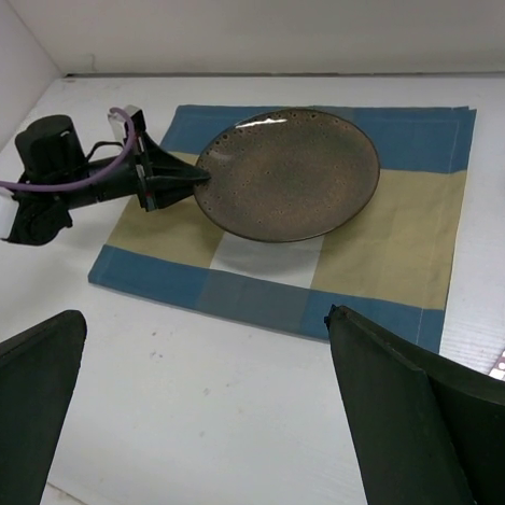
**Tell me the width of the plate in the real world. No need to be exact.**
~22cm

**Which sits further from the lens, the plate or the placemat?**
the plate

